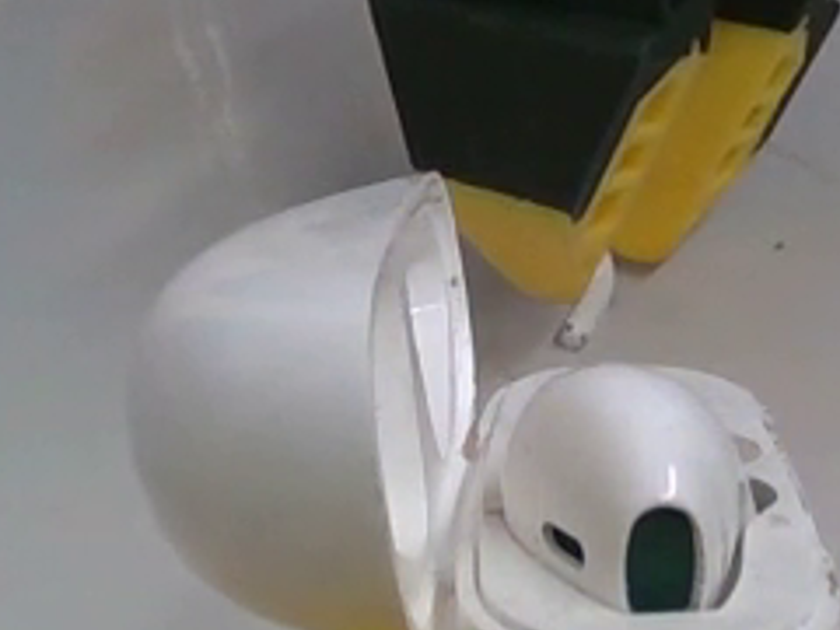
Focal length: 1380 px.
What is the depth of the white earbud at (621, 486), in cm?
7.2
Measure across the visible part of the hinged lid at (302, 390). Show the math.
Real size ≈ 2.4 cm
Edge pixels: (263, 613), (338, 196)
Size in the image = sqrt((338 - 263)^2 + (613 - 196)^2) = 424 px
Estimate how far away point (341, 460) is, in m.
0.06
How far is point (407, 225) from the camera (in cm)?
8.2
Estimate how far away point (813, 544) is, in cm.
7.4
